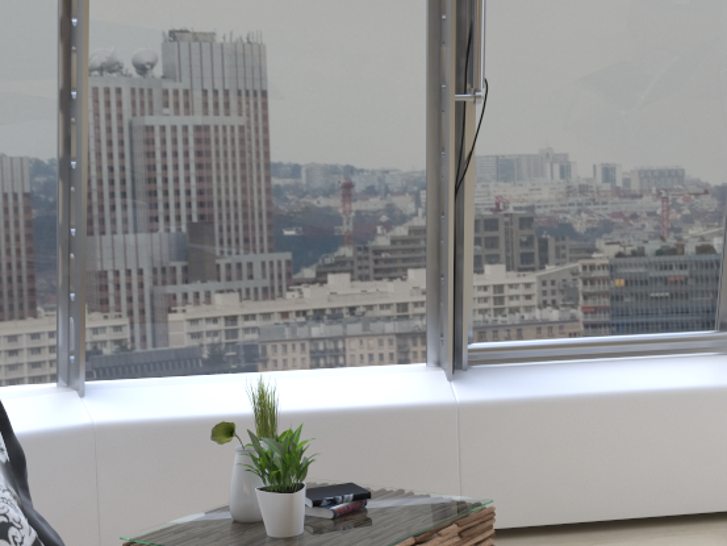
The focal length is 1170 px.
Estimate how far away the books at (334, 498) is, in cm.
412.9
